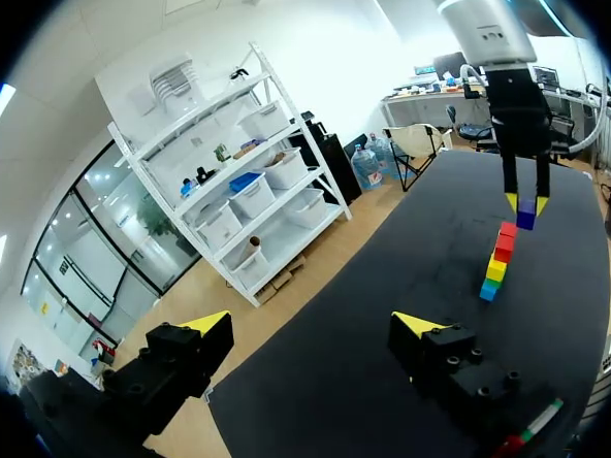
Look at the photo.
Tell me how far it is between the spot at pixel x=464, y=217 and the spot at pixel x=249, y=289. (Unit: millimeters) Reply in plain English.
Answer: In the real scene, the spot at pixel x=464, y=217 and the spot at pixel x=249, y=289 are separated by 1486mm, point to point.
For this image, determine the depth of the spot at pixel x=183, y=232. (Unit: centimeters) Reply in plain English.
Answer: The camera is separated from the spot at pixel x=183, y=232 by 121.0cm.
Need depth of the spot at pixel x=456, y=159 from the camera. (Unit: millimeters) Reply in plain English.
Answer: From where the picture was taken, the spot at pixel x=456, y=159 is about 643mm away.
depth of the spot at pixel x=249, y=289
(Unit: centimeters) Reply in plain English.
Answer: Seen from the camera, the spot at pixel x=249, y=289 lies at a depth of 157.3cm.
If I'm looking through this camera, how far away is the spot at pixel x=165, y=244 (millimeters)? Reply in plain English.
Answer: Seen from the camera, the spot at pixel x=165, y=244 lies at a depth of 2544mm.
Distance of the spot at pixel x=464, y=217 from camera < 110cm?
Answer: Yes
